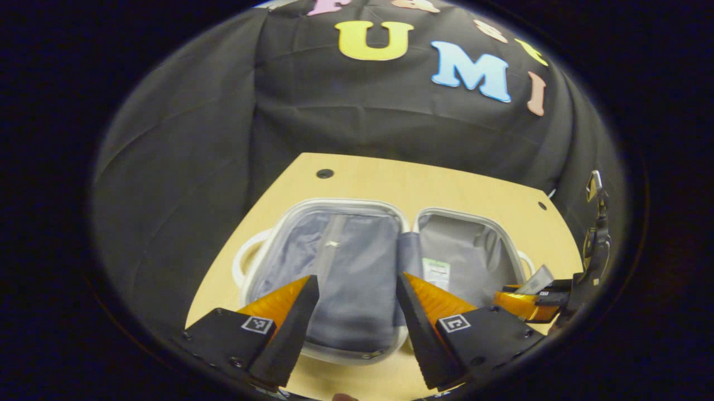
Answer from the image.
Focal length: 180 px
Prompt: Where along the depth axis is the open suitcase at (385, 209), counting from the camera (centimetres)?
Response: 34.5

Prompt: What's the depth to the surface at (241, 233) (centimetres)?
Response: 36.7

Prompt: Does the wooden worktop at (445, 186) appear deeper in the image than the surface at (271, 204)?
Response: yes

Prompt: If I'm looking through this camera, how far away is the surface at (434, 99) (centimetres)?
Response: 62.7

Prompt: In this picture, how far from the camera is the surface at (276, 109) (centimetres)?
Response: 80.0

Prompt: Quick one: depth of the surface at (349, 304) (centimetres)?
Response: 21.8

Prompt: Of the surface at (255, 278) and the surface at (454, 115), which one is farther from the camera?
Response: surface at (454, 115)

